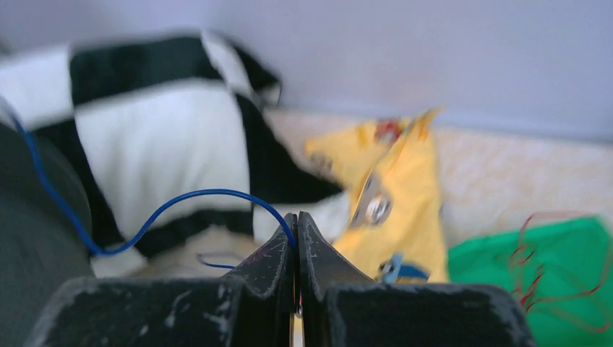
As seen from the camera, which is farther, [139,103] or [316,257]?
[139,103]

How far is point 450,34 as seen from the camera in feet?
1.369

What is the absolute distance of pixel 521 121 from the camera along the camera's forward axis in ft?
1.624

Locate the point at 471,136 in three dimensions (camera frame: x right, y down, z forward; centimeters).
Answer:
(26.0, -6.2, 49.1)

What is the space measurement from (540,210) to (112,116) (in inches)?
20.47

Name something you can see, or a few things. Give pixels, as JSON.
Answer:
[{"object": "spool", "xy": [32, 239]}]

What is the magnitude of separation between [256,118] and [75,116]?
0.172 metres

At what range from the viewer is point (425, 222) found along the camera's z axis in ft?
1.191

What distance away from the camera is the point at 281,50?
0.496 metres

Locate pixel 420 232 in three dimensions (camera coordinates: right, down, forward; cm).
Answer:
(13.0, 6.5, 35.6)

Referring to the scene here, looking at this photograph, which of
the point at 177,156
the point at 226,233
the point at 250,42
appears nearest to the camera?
the point at 177,156

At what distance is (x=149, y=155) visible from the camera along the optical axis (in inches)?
11.60

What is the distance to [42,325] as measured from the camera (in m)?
0.031

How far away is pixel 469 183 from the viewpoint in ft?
1.449

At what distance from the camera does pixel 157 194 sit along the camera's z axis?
30.8 cm

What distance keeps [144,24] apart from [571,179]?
69.7cm

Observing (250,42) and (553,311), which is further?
(250,42)

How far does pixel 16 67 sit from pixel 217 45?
8.75 inches
